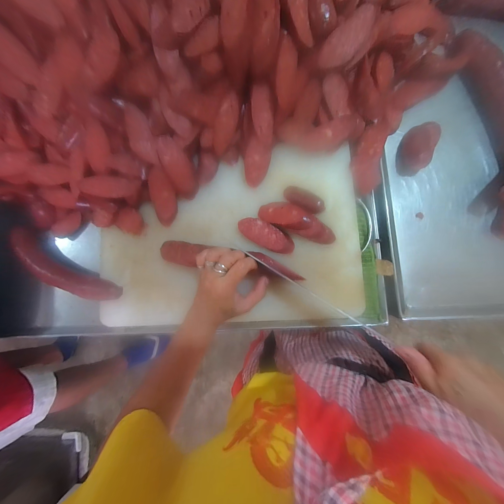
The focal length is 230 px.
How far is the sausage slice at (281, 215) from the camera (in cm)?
35.6
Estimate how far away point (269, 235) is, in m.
0.360
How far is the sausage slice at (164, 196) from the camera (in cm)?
37.7
